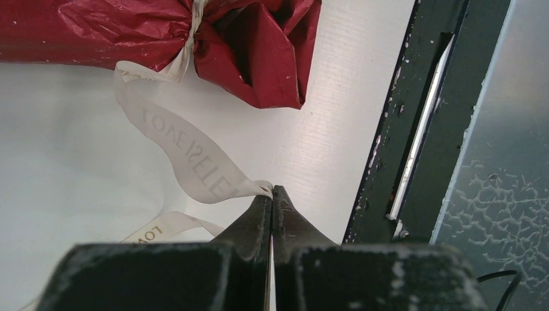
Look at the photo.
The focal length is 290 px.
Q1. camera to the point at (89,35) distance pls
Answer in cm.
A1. The point at (89,35) lies at roughly 19.7 cm from the camera.

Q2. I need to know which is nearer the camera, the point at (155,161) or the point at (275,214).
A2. Comparing the point at (155,161) with the point at (275,214), the nearer to the camera is the point at (275,214).

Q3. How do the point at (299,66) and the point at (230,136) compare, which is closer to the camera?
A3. Of the point at (299,66) and the point at (230,136), the one in front from the camera's view is the point at (299,66).

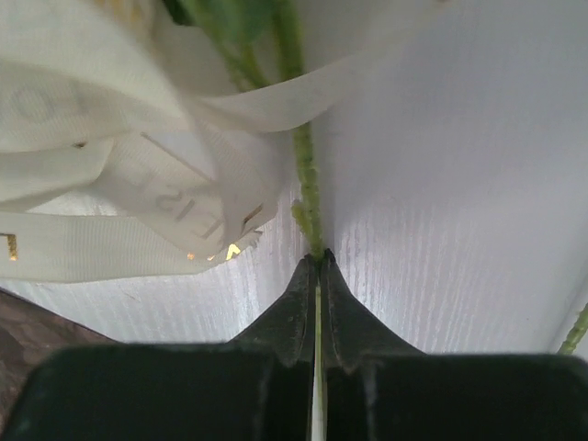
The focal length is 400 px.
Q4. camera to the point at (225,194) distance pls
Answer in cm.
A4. The point at (225,194) lies at roughly 12.0 cm from the camera.

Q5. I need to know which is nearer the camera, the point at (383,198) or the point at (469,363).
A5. Comparing the point at (383,198) with the point at (469,363), the nearer to the camera is the point at (469,363).

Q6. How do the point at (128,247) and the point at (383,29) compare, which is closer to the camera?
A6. Of the point at (128,247) and the point at (383,29), the one in front from the camera's view is the point at (383,29).

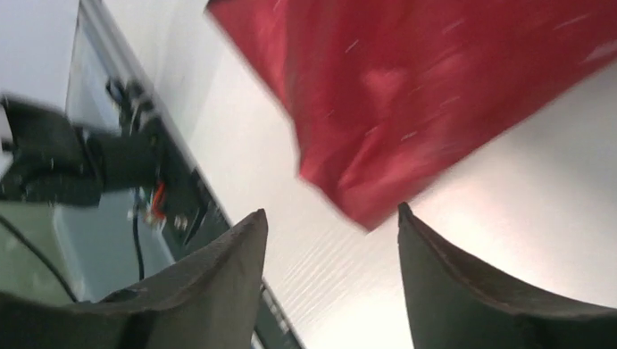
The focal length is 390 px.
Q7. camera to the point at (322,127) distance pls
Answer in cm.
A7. The point at (322,127) lies at roughly 20.8 cm from the camera.

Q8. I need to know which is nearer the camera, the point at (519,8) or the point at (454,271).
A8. Comparing the point at (519,8) with the point at (454,271), the nearer to the camera is the point at (454,271).

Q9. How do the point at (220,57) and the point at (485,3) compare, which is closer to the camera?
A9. Of the point at (220,57) and the point at (485,3), the one in front from the camera's view is the point at (485,3).

